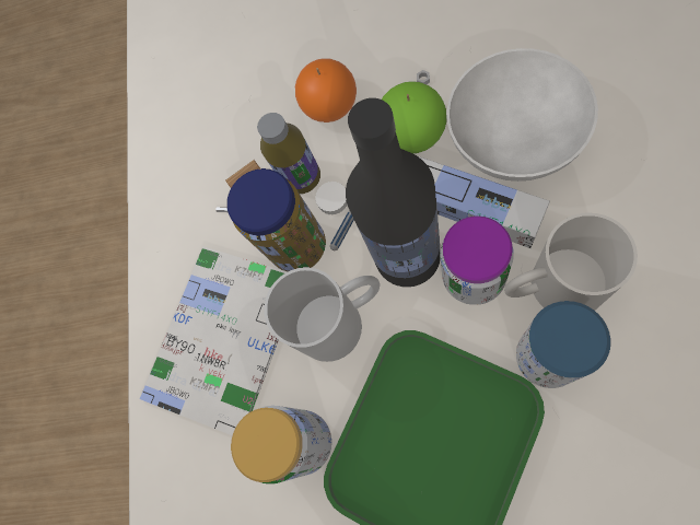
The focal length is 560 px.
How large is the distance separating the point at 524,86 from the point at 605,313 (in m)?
0.279

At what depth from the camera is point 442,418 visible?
59.1cm

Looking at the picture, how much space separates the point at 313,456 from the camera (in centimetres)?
52.9

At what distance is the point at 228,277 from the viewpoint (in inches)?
26.53

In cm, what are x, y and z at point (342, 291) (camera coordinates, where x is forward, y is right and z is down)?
(55.3, -0.7, 2.8)

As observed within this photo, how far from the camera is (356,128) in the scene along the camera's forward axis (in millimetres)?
368

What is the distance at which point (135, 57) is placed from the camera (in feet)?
2.652

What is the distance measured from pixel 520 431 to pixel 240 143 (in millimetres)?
482

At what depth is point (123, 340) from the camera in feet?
5.059

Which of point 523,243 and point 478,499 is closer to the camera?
point 478,499

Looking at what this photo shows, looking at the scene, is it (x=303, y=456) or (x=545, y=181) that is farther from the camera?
(x=545, y=181)

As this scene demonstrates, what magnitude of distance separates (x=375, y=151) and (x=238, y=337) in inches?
13.56

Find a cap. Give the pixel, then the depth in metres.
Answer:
[331,198], 0.677 metres

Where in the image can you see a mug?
[316, 311]

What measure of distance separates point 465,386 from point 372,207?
9.89 inches

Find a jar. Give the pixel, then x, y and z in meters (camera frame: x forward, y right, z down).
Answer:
[276,220], at (0.534, -0.070, -0.040)

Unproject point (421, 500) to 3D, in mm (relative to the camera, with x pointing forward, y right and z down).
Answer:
(572, 73, 241)

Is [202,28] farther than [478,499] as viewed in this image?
Yes

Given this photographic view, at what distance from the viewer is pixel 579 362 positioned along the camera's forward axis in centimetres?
47.1

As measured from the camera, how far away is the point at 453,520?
0.562m
